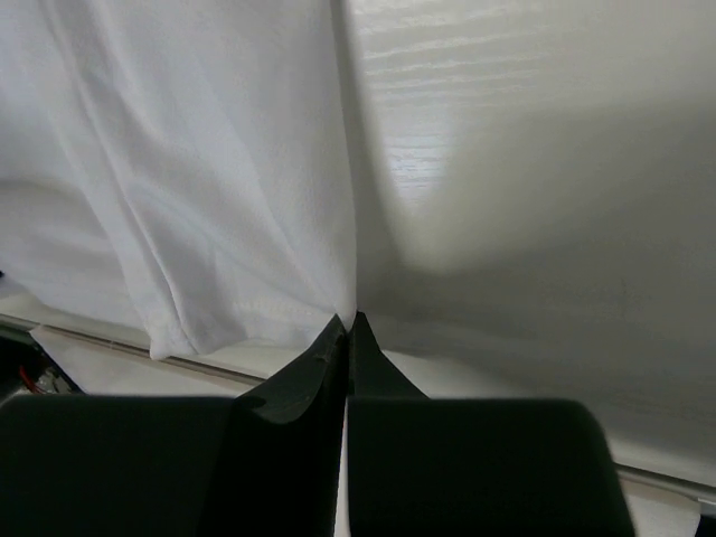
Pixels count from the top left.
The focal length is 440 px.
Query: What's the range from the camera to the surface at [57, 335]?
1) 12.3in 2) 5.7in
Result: 1)
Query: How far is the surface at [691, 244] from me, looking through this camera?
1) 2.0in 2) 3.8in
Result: 2)
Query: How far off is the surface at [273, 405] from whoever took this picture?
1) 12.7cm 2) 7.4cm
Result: 2)
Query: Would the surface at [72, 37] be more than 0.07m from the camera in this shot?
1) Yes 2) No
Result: 1)
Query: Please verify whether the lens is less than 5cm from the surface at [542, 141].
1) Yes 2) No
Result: 2)
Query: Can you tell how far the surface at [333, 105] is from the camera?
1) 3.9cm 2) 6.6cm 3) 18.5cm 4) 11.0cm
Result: 4)
